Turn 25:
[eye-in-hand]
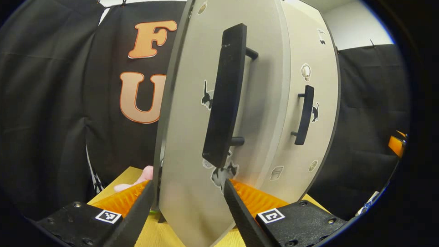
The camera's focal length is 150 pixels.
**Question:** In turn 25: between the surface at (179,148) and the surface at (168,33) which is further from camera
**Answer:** surface at (168,33)

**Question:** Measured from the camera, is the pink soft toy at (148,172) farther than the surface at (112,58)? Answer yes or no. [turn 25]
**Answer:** no

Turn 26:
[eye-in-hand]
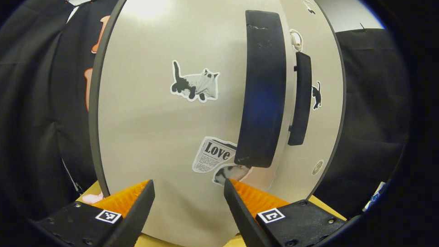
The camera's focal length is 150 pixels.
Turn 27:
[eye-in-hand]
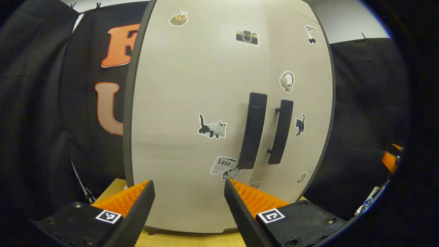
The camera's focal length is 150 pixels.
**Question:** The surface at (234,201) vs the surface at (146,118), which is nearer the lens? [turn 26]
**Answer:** surface at (234,201)

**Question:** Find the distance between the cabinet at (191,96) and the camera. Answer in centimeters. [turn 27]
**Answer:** 23.0

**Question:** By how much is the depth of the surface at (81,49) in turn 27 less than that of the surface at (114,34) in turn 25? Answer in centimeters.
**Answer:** 12.5

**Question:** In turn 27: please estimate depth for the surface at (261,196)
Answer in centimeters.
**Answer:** 11.2

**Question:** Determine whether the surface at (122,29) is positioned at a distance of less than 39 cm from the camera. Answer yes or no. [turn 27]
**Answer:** no

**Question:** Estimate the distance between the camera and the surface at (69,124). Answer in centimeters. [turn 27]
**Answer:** 49.5

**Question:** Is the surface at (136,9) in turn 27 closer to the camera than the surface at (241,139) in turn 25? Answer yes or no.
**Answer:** no

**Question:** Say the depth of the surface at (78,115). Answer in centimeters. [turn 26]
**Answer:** 48.3

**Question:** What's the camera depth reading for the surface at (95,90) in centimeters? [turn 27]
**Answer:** 55.5

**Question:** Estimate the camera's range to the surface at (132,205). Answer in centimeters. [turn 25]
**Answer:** 8.1

